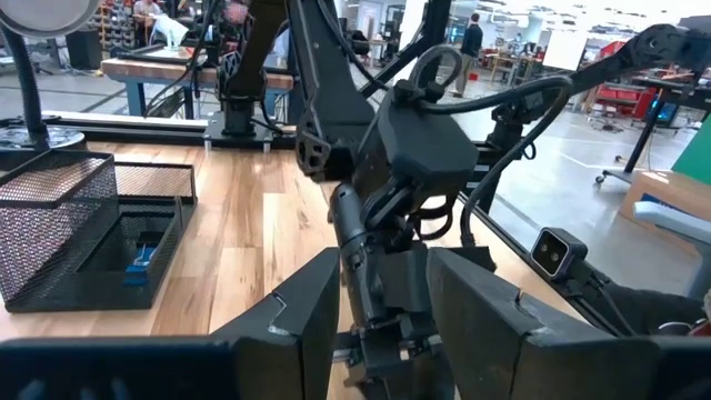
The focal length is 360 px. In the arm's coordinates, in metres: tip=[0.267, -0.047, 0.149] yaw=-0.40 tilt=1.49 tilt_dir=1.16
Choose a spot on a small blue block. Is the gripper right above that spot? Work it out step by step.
Small blue block: pixel (140, 261)
Spot straight below the gripper: below the image
Error right in the image ≈ -0.208 m
Error up in the image ≈ 0.205 m
Image right, in the arm's axes = (cos(yaw), sin(yaw)) = (cos(-0.40), sin(-0.40)) = (0.921, -0.389)
Image up, in the arm's axes = (-sin(yaw), cos(yaw)) = (0.389, 0.921)
Move = error right × image right + error up × image up = -0.208 × (0.921, -0.389) + 0.205 × (0.389, 0.921) = (-0.112, 0.270) m
Goal = tip + move = (0.267, -0.047) + (-0.112, 0.270) = (0.155, 0.223) m
Length of the move = √((-0.112)² + 0.270²) = 0.292 m
Lined up (within 0.02 m)? 0.292 ≥ 0.02, so no
